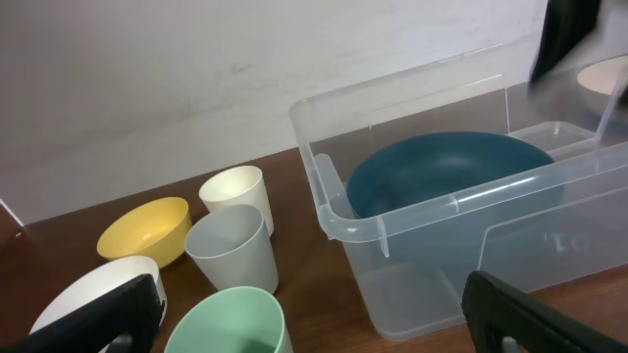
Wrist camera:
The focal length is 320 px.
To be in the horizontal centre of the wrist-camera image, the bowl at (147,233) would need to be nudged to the right.
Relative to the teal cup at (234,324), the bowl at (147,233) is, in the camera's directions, 18.5 cm left, 2.5 cm up and 22.9 cm forward.
